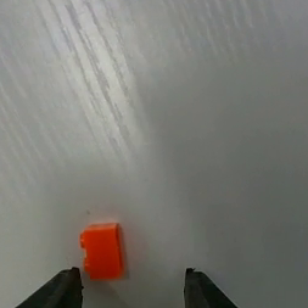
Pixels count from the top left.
What would a ruler say the tiny orange lego seen at (102, 250) is, lengthwise, in millimeters? Reply in plain English.
Tip to tip, the tiny orange lego seen at (102, 250) measures about 18mm.
What's the grasp width for the tiny orange lego seen at (102, 250), in millimeters? Reply in plain English.
To grasp the tiny orange lego seen at (102, 250), the gripper must open about 13mm.
Checking: how far is the tiny orange lego seen at (102, 250) from my camera right now, in millimeters? Reply in plain English.
Seen from the camera, the tiny orange lego seen at (102, 250) lies at a depth of 149mm.
